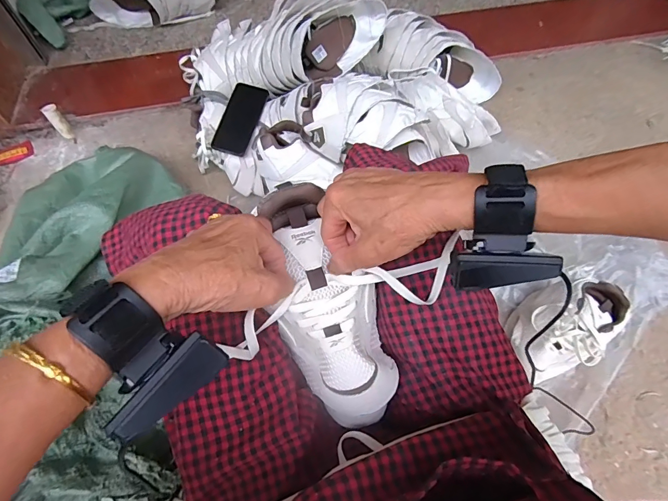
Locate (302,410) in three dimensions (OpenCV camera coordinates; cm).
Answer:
(-2.8, 14.5, 35.2)

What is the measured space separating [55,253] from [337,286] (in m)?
0.482

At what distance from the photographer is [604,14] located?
1.058m

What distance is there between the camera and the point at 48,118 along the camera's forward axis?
890 mm

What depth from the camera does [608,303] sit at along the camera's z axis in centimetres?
68.0

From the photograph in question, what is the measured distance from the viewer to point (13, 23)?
0.936m

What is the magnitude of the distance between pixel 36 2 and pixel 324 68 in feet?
2.724

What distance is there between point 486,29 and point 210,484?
1207 millimetres

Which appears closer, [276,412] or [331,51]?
[276,412]

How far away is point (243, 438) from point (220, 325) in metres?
0.099

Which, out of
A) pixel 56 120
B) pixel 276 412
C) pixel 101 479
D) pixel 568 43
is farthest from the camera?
pixel 568 43

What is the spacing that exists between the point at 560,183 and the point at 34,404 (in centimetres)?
30.0

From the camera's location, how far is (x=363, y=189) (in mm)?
288

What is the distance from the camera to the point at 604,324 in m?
0.671

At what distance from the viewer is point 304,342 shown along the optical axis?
36.2cm

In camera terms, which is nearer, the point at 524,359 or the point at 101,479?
the point at 101,479

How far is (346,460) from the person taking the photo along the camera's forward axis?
1.135 ft

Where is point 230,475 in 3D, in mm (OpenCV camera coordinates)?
(-90, 194, 335)

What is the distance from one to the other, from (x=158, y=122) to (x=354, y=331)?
837mm

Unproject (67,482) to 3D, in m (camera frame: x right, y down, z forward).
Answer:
(-0.273, 0.237, 0.396)

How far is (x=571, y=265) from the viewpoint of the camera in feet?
2.617

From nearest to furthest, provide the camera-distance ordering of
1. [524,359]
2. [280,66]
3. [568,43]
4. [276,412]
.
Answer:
[276,412] < [524,359] < [280,66] < [568,43]

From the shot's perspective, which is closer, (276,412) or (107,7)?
(276,412)
